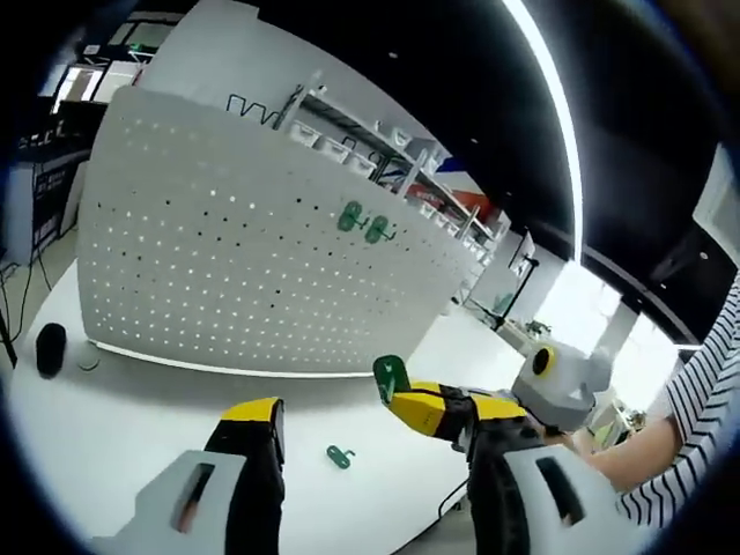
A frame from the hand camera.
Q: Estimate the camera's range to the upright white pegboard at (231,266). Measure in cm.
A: Roughly 27.6 centimeters
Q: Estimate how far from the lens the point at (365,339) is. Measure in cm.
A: Roughly 48.6 centimeters
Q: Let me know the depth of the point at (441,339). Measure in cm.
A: Roughly 105.3 centimeters
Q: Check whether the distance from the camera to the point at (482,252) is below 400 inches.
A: Yep
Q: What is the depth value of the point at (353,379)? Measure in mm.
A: Roughly 526 millimeters
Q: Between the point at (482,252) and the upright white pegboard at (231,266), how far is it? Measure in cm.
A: Roughly 464.1 centimeters
